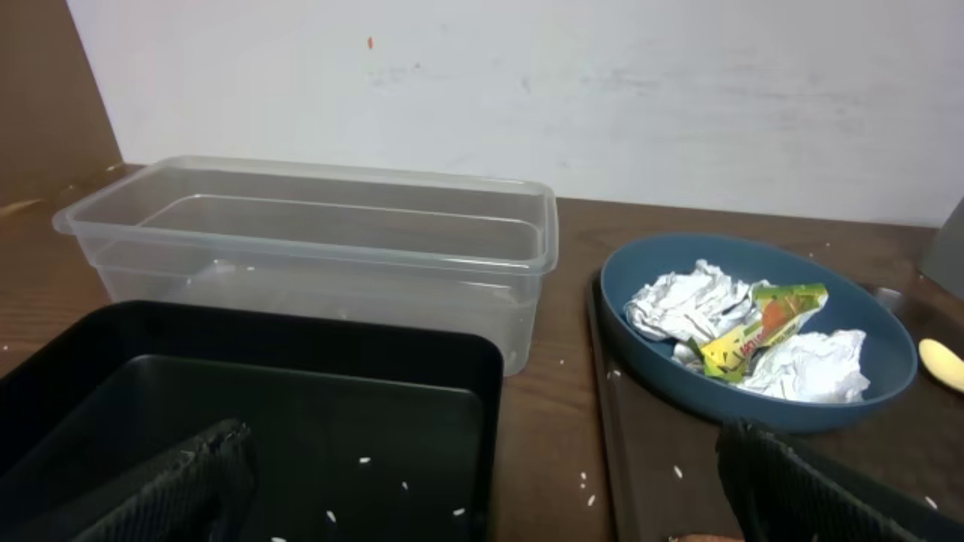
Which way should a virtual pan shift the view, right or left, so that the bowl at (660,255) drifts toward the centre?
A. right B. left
A. right
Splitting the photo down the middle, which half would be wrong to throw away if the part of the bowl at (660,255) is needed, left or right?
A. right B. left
A. right
